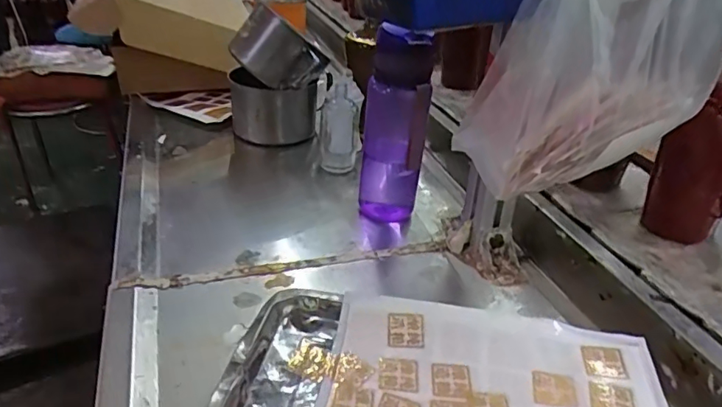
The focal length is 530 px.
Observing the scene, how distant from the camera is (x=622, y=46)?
13.50 inches

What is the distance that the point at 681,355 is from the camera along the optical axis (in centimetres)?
45.3

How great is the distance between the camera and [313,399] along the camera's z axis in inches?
16.69

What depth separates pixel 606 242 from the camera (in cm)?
59.1

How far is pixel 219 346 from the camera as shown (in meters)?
0.463

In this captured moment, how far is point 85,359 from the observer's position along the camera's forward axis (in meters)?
1.131

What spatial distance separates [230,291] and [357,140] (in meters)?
0.307

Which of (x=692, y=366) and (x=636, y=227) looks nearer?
(x=692, y=366)

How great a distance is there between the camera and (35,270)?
144.5 centimetres

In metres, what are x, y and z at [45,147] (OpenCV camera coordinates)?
(-1.304, -0.233, 2.196)

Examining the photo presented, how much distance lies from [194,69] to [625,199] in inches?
27.59

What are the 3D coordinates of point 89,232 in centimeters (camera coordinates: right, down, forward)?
(-78.3, 8.4, 153.4)

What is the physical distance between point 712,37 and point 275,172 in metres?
0.621

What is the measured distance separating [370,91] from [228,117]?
328mm

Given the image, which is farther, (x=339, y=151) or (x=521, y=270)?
(x=339, y=151)

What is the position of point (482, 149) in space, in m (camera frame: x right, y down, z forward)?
(0.100, -0.045, 0.439)

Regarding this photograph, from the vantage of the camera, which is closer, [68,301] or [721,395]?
[721,395]

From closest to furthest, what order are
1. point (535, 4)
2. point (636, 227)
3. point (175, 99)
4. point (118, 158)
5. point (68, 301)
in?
1. point (535, 4)
2. point (636, 227)
3. point (175, 99)
4. point (68, 301)
5. point (118, 158)

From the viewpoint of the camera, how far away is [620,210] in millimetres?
649

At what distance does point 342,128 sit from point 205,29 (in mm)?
254

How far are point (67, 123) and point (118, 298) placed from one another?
6.231 ft

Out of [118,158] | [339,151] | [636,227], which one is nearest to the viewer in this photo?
[636,227]

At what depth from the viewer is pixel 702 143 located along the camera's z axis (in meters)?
0.545
